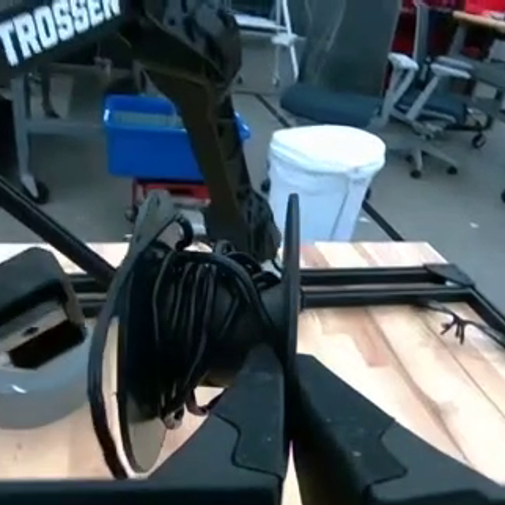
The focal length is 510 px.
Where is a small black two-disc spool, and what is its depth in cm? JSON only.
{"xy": [199, 305], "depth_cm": 12.9}
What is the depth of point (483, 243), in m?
2.806
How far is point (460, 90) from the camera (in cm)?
383.7
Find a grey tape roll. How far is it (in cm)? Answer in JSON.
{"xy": [13, 398], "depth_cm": 46.8}
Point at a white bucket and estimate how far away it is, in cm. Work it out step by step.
Position in the image: (328, 158)
Opposite edges: (271, 184), (370, 184)
Span in pixels = 370 - 271 = 99 px
Real span ~ 37.3 cm
Depth = focal length * real span / span in pixels = 510 * 37.3 / 99 = 192.2 cm
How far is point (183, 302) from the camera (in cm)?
13.0
